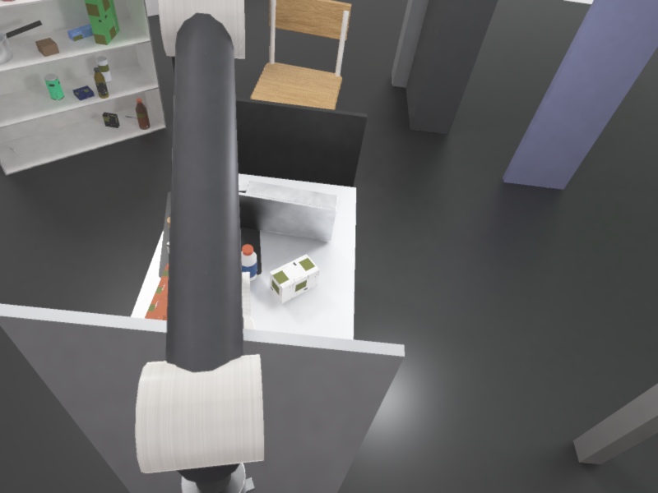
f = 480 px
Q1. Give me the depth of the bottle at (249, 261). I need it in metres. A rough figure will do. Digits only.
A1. 1.3

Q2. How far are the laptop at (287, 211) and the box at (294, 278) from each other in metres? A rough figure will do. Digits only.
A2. 0.2

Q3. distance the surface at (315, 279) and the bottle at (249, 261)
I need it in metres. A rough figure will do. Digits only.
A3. 0.2

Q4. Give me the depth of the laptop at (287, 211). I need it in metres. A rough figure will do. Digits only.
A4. 1.4

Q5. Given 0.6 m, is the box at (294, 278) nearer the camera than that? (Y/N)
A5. N.

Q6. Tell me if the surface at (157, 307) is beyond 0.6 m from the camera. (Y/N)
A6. Y.

